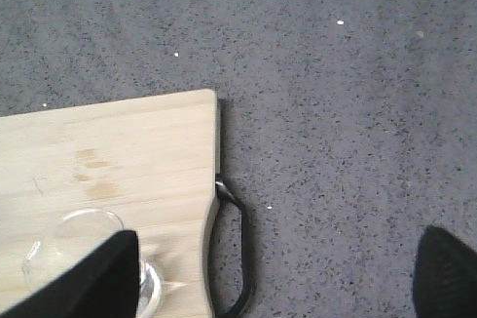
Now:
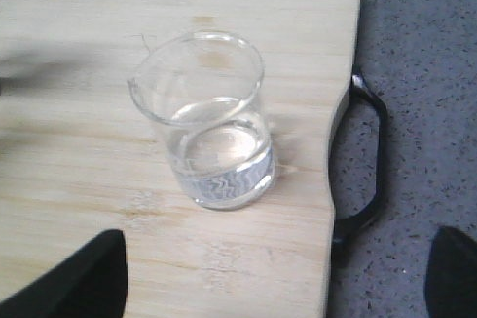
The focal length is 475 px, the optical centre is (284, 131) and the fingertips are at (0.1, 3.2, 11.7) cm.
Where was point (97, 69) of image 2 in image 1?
out of view
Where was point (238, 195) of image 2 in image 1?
out of view
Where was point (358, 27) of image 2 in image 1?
[220, 132]
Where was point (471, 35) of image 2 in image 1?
[309, 121]
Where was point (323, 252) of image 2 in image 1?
out of view
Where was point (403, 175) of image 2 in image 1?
[266, 261]
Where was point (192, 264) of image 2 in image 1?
out of view
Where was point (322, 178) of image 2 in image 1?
[200, 287]
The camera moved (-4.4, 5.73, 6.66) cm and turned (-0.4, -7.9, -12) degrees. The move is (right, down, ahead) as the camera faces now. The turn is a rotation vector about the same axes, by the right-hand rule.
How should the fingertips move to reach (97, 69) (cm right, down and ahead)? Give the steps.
Same point in image 1: out of view, so can't triangulate
Depth by eye ≈ 27.6 cm
Right of the camera = (x - centre x) × depth / focal length = (97 - 284) × 27.6 / 475 = -10.9 cm
Down from the camera = (y - centre y) × depth / focal length = (69 - 131) × 27.6 / 475 = -3.6 cm
Offset = (right, down, depth) - fingertips = (-10.9, -3.6, 27.6) - (0.1, 3.2, 11.7) = (-11.0, -6.8, 15.9) cm
Between the fingers? no
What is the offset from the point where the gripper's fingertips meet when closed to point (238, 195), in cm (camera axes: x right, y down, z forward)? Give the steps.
Same point in image 1: out of view, so can't triangulate
Depth by eye ≈ 19.7 cm
Right of the camera = (x - centre x) × depth / focal length = (238 - 284) × 19.7 / 475 = -1.9 cm
Down from the camera = (y - centre y) × depth / focal length = (195 - 131) × 19.7 / 475 = 2.7 cm
Offset = (right, down, depth) - fingertips = (-1.9, 2.7, 19.7) - (0.1, 3.2, 11.7) = (-2.0, -0.5, 8.0) cm
Between the fingers? no
